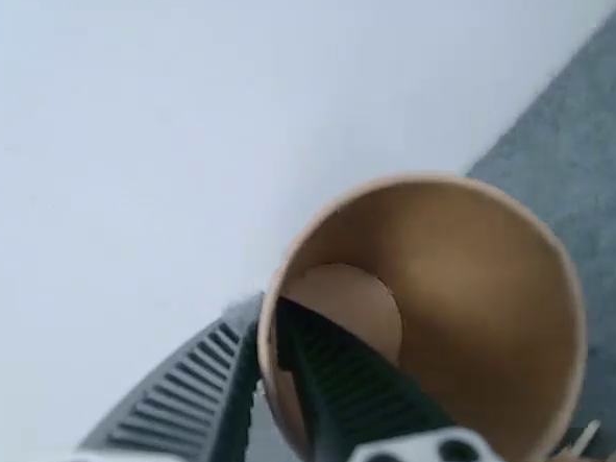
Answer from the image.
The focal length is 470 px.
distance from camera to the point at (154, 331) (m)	0.424
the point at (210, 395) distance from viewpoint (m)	0.092
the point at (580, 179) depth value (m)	0.446
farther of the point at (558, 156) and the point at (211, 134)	point at (558, 156)
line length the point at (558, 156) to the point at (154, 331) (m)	0.425
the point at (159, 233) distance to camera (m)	0.391
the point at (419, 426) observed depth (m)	0.086
